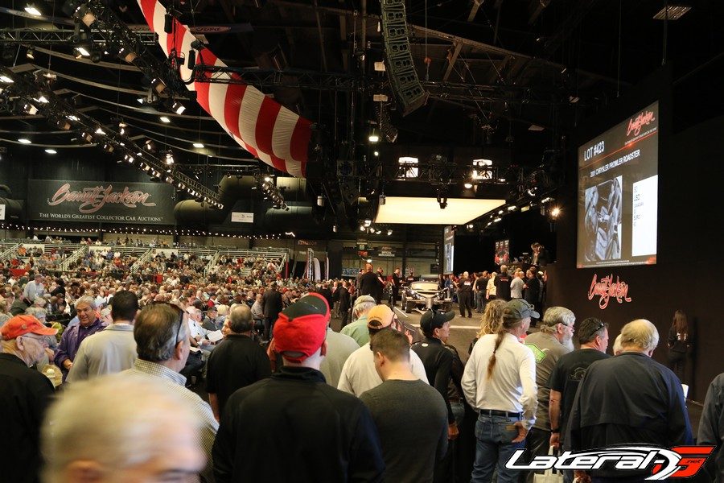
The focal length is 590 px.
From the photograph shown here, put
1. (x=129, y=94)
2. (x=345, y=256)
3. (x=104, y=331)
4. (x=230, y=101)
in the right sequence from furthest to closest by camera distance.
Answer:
(x=345, y=256)
(x=129, y=94)
(x=230, y=101)
(x=104, y=331)

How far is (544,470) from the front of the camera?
13.1ft

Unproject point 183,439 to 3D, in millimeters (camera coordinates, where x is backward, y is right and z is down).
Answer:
(-876, -263, 291)

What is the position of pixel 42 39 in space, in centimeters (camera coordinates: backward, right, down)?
(-1165, -627, -395)

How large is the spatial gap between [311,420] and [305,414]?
1.1 inches

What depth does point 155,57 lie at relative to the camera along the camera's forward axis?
1101cm

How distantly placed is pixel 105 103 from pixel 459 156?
13.5 metres

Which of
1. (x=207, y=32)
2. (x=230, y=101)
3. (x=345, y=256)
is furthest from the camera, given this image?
(x=345, y=256)

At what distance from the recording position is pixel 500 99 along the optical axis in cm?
1113

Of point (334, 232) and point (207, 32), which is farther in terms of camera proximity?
point (334, 232)

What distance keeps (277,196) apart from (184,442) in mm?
27325

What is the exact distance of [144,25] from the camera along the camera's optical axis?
12.8 metres

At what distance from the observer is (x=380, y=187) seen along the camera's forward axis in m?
16.9

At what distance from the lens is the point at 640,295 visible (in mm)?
9578

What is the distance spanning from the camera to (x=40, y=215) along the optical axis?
35.6m

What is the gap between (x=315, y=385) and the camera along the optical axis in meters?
2.03

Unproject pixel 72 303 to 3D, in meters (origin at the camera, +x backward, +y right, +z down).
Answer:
(-12.60, -6.13, 1.32)

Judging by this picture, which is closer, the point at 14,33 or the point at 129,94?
the point at 14,33

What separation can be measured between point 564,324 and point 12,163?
38618mm

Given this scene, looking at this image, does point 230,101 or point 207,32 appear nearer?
point 207,32

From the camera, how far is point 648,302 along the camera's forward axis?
9.36 metres

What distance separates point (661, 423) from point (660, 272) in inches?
268

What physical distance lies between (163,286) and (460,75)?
8.89m
